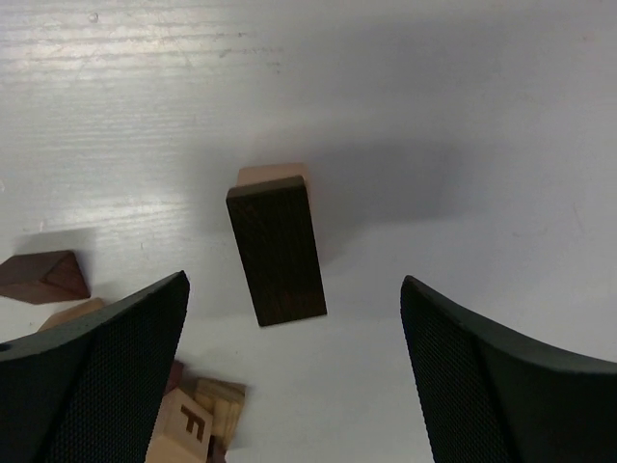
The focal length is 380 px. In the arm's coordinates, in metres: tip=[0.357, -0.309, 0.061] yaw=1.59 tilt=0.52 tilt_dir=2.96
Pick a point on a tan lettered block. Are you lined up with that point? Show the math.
Tan lettered block: at (189, 424)
Spot straight below the gripper: (291, 276)
Offset right in the image ≈ -0.053 m
Offset up in the image ≈ -0.095 m
Image right, in the arm's axes = (cos(yaw), sin(yaw)) = (cos(1.59), sin(1.59)) = (-0.019, 1.000)
Image up, in the arm's axes = (-sin(yaw), cos(yaw)) = (-1.000, -0.019)
Move = offset right * image right + offset up * image up = -0.053 * (-0.019, 1.000) + (-0.095) * (-1.000, -0.019) = (0.096, -0.051) m
Goal = tip + move = (0.357, -0.309) + (0.096, -0.051) = (0.453, -0.360) m
Distance to move = sqrt(0.096^2 + (-0.051)^2) = 0.109 m
Lined up (within 0.02 m)? 0.109 >= 0.02, so no
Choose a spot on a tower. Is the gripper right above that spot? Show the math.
Tower: at (276, 248)
Spot straight below the gripper: (291, 276)
Offset right in the image ≈ -0.006 m
Offset up in the image ≈ 0.013 m
Image right, in the arm's axes = (cos(yaw), sin(yaw)) = (cos(1.59), sin(1.59)) = (-0.019, 1.000)
Image up, in the arm's axes = (-sin(yaw), cos(yaw)) = (-1.000, -0.019)
Move = offset right * image right + offset up * image up = -0.006 * (-0.019, 1.000) + 0.013 * (-1.000, -0.019) = (-0.013, -0.006) m
Goal = tip + move = (0.357, -0.309) + (-0.013, -0.006) = (0.344, -0.315) m
Distance to move = sqrt((-0.013)^2 + (-0.006)^2) = 0.014 m
Lined up (within 0.02 m)? 0.014 < 0.02, so yes
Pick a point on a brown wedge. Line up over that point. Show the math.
Brown wedge: at (43, 277)
Spot straight below the gripper: (291, 276)
Offset right in the image ≈ -0.106 m
Offset up in the image ≈ -0.007 m
Image right, in the arm's axes = (cos(yaw), sin(yaw)) = (cos(1.59), sin(1.59)) = (-0.019, 1.000)
Image up, in the arm's axes = (-sin(yaw), cos(yaw)) = (-1.000, -0.019)
Move = offset right * image right + offset up * image up = -0.106 * (-0.019, 1.000) + (-0.007) * (-1.000, -0.019) = (0.009, -0.106) m
Goal = tip + move = (0.357, -0.309) + (0.009, -0.106) = (0.366, -0.415) m
Distance to move = sqrt(0.009^2 + (-0.106)^2) = 0.106 m
Lined up before moving (within 0.02 m)? 0.106 >= 0.02, so no
